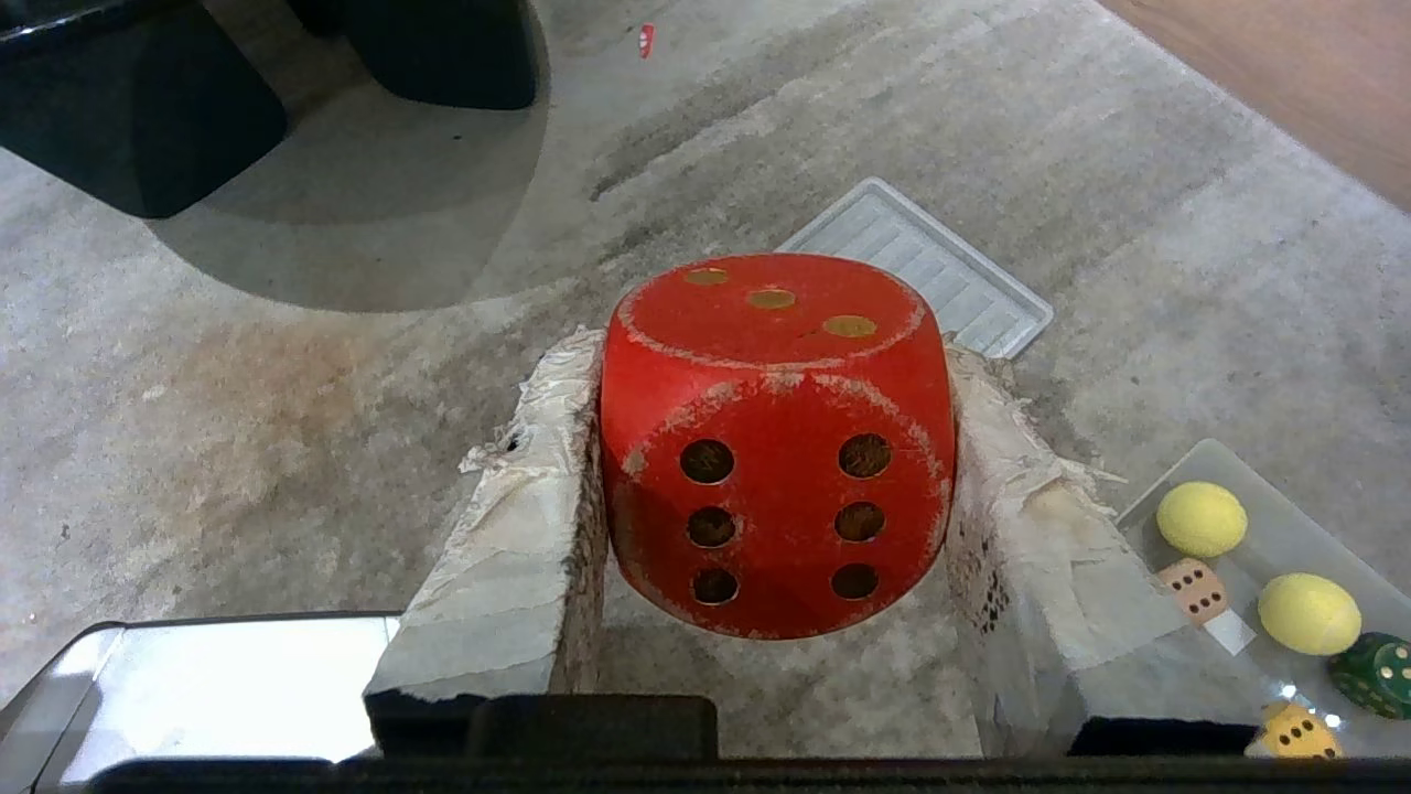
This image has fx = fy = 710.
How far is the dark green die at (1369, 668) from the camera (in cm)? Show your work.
True span ≈ 6.0 cm
Edge pixels: (1369, 632), (1369, 710)
Span in the image = 710 - 632 = 78 px
Distance from the camera = focal length * true span / span in the image = 710 * 6.0 / 78 = 54.6 cm
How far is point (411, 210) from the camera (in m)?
0.89
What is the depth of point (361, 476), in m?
0.75
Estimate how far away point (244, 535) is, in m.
0.73
